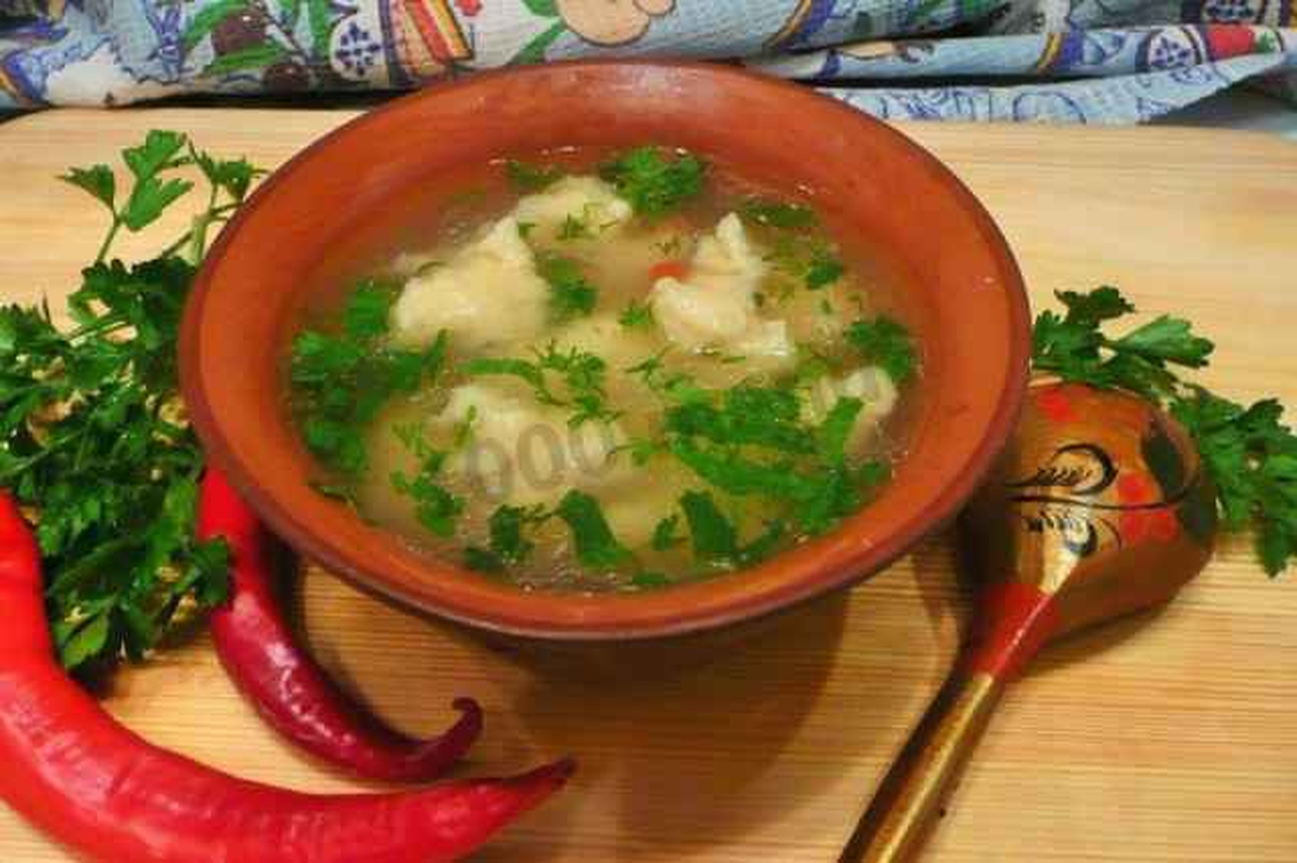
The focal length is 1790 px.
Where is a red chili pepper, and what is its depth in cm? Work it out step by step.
Position in the image: (296, 669)
Endpoints: (199, 499), (402, 778)
Apparent span = sqrt((402 - 199)**2 + (778 - 499)**2) = 345 px
Actual span ~ 7.4 cm
Distance from the camera = focal length * actual span / apparent span = 1790 * 7.4 / 345 = 38.4 cm
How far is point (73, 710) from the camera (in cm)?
37.7
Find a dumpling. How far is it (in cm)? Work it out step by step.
Position in the image: (529, 448)
Endpoints: (442, 418), (633, 473)
Apparent span = sqrt((633 - 442)**2 + (473 - 418)**2) = 199 px
Actual span ~ 4.2 cm
Distance from the camera = focal length * actual span / apparent span = 1790 * 4.2 / 199 = 37.8 cm
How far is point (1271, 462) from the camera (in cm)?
41.8
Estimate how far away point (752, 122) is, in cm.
42.8
